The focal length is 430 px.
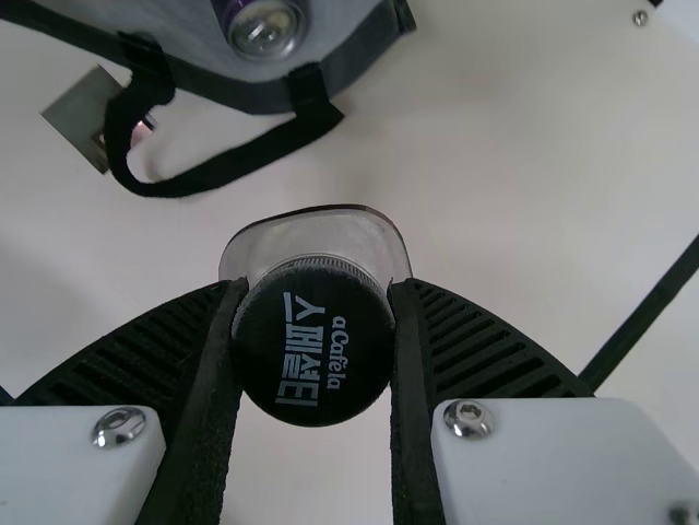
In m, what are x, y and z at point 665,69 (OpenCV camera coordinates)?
(0.275, -0.167, 0.370)

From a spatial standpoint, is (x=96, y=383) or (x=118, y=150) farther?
(x=118, y=150)

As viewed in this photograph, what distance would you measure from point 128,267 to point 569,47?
0.41 m

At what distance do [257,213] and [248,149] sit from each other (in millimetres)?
52

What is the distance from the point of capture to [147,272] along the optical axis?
0.33 meters

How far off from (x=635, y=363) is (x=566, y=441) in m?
0.36

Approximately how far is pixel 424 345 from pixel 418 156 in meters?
0.28

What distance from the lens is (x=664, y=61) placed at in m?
0.37

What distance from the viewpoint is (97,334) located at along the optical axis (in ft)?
1.06

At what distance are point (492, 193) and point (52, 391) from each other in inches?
13.14

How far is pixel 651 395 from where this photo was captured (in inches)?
13.67

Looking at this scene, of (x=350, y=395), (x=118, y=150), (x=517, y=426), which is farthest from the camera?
(x=118, y=150)

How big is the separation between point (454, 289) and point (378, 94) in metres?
0.17

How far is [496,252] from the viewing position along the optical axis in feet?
1.14

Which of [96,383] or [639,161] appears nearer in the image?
[96,383]

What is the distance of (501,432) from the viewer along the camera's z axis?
0.199ft

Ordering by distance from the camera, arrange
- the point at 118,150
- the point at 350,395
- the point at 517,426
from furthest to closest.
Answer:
the point at 118,150, the point at 350,395, the point at 517,426

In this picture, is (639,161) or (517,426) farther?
(639,161)

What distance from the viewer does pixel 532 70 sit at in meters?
0.36

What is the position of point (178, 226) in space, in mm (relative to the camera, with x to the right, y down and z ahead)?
(-133, -27, 332)

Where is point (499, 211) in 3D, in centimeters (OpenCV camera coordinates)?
(12.2, -4.1, 35.0)

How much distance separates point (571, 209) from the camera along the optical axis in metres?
0.35

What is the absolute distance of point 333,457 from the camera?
326mm
